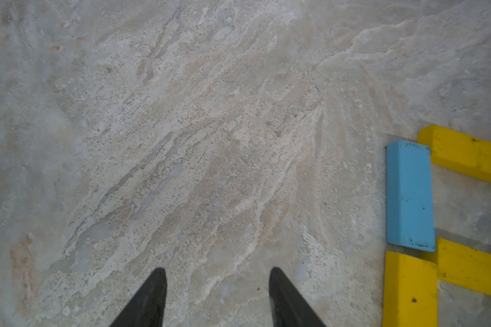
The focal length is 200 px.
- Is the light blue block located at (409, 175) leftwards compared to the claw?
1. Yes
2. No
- 2
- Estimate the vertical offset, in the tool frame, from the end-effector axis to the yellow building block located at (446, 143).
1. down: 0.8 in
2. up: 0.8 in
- 2
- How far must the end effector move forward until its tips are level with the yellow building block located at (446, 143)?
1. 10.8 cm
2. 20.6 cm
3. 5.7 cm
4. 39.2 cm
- 1
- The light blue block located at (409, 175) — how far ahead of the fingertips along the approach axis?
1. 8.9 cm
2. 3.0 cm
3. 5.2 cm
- 1
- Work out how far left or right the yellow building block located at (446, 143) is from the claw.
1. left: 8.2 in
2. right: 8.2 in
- 2
